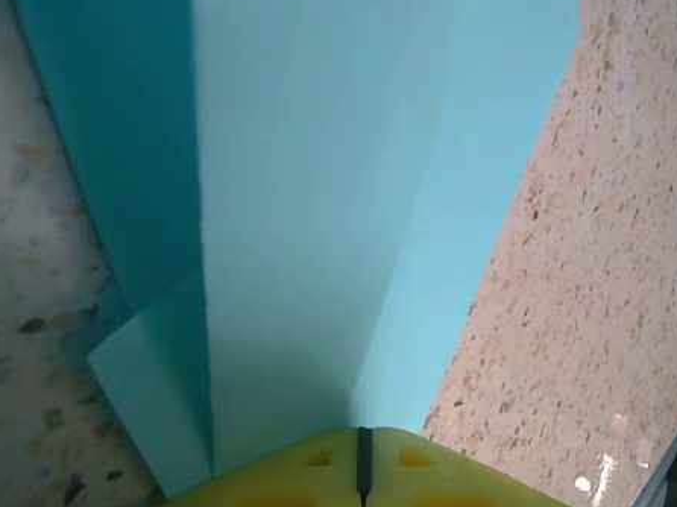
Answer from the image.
Tell me the distance from the viewpoint to the paper at <327, 152>. (Unit: centimetres) Answer: 7.4 centimetres
Which is the more distant of the surface at <486, 105> and the surface at <483, 434>? Answer: the surface at <483, 434>
How much distance separates the camera from the surface at <195, 88>? (Unit: centimetres) Answer: 6.0 centimetres
which is nearer, the surface at <301, 267> or the surface at <521, 151> Answer: the surface at <301, 267>
i need the depth for the surface at <234, 182>
(Unit: centimetres) Answer: 6.6 centimetres
Between the paper at <327, 152> and the surface at <301, 267>, how far is it? (Unit: centimetres) Answer: 1.5 centimetres
